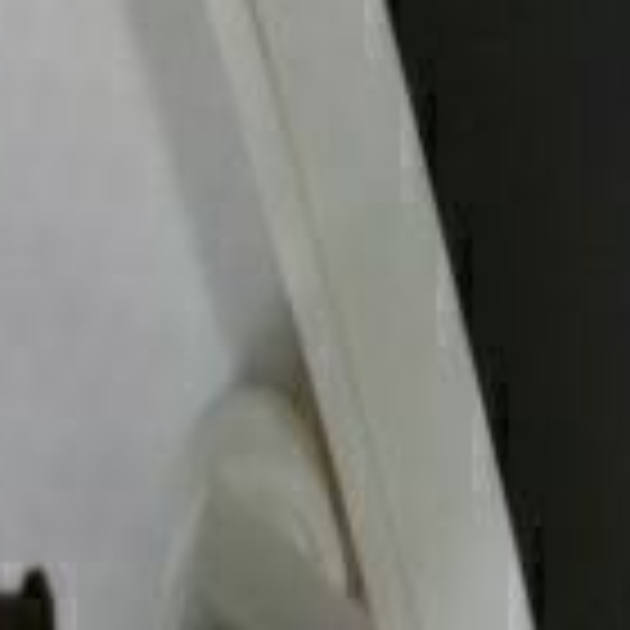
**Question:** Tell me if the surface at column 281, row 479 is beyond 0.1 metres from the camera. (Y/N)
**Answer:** Y

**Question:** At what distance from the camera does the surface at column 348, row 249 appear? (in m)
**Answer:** 0.124 metres

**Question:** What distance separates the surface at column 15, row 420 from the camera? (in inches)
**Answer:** 5.7 inches

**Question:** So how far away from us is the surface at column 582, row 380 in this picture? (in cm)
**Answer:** 16.2 centimetres

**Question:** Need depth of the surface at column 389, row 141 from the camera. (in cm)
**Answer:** 12.3 centimetres

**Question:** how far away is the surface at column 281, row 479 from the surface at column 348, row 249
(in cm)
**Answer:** 2.6 centimetres

